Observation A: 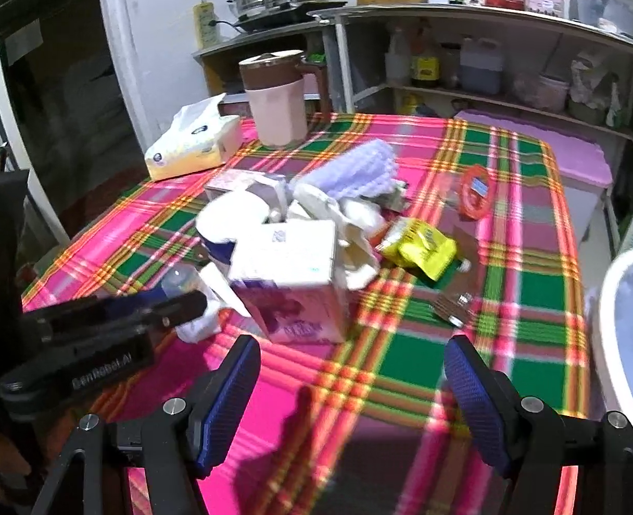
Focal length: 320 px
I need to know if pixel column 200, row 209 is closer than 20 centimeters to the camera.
no
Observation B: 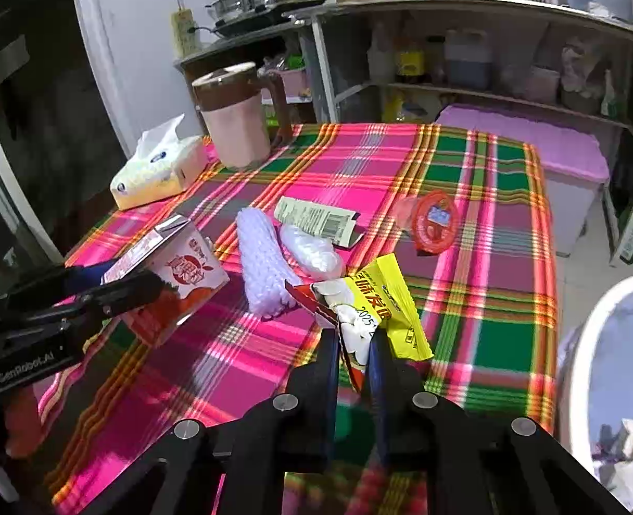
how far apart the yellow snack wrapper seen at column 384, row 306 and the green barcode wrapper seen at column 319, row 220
They're about 15.3 centimeters apart.
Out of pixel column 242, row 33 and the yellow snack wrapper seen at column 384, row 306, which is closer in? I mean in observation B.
The yellow snack wrapper seen at column 384, row 306 is nearer.
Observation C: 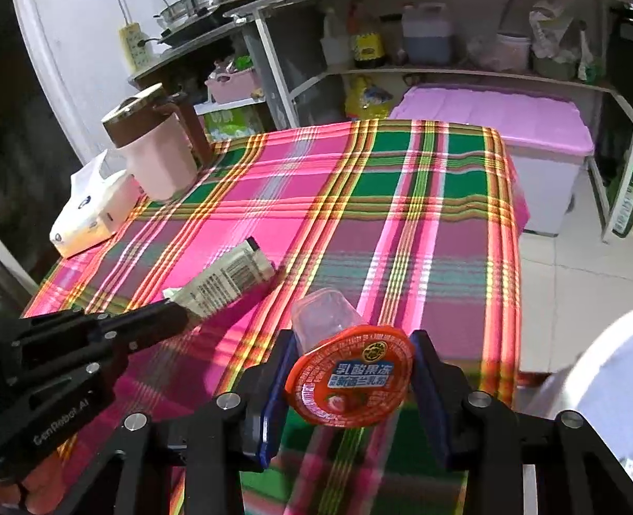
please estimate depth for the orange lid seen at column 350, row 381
Close to 9.7 centimeters.
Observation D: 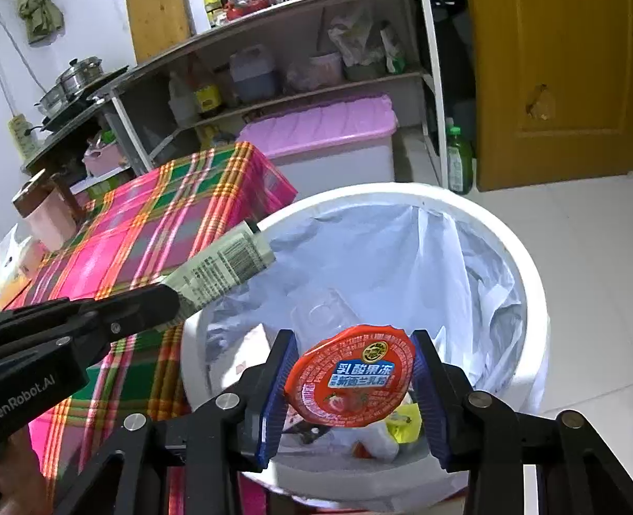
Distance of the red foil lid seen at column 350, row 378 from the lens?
The camera is 9.6 centimeters from the red foil lid seen at column 350, row 378.
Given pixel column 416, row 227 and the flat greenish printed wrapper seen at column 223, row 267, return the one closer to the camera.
Pretty sure it's the flat greenish printed wrapper seen at column 223, row 267.
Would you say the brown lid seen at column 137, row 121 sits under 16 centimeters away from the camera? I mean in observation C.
no
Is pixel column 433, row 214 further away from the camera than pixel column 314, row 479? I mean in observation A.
yes
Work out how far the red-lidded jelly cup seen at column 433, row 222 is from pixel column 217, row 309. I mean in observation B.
Somewhere around 17.9 centimeters.
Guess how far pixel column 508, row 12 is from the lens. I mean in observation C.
It's roughly 68.8 centimeters from the lens.
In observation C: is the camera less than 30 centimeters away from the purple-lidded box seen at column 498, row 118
no
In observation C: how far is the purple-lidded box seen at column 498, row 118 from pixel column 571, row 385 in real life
The distance is about 76.6 centimeters.
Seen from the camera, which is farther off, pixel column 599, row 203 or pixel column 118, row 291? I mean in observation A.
Pixel column 599, row 203 is further away.
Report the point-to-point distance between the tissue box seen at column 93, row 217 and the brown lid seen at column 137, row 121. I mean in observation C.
My estimate is 13.4 centimeters.
